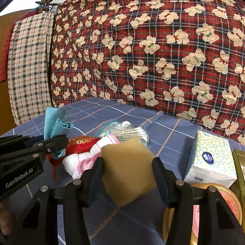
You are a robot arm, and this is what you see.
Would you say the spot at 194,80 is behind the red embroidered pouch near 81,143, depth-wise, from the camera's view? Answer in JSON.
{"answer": true}
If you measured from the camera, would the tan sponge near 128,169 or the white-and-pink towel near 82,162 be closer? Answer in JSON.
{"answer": "tan sponge"}
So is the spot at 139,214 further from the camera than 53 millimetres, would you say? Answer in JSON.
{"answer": true}
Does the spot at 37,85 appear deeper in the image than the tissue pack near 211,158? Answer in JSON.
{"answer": true}
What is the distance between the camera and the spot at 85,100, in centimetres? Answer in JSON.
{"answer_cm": 55.4}
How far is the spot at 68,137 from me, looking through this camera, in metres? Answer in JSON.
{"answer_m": 0.271}
